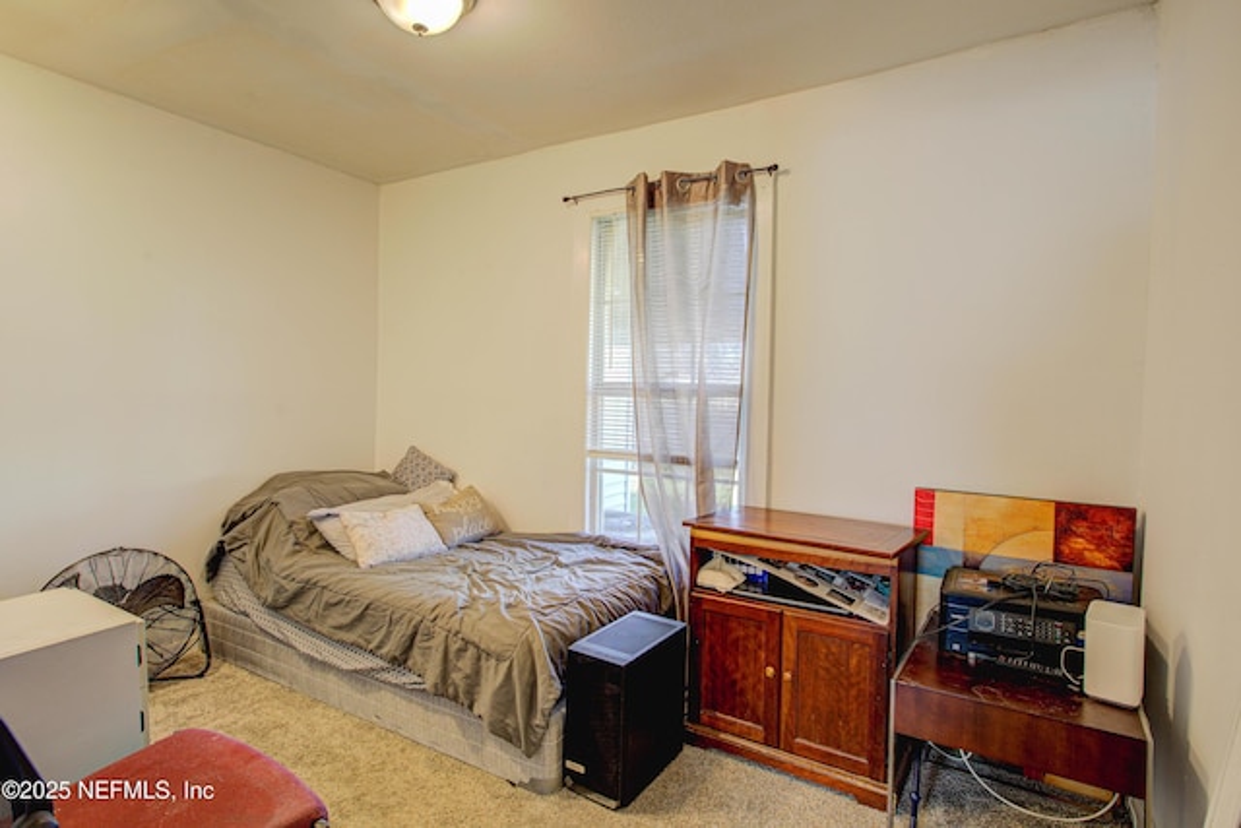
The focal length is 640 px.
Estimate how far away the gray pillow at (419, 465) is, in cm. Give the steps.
Endpoints: (405, 451), (453, 483)
Physical size ≈ 35.2 cm
Apparent size = √((453 - 405)² + (483 - 451)²) = 58 px
Depth = focal length · physical size / apparent size = 640 · 35.2 / 58 = 388.4 cm
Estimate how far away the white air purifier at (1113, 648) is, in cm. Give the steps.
Endpoints: (1116, 602), (1112, 704)
Physical size ≈ 26.7 cm
Apparent size = √((1116 - 1112)² + (704 - 602)²) = 102 px
Depth = focal length · physical size / apparent size = 640 · 26.7 / 102 = 167.5 cm
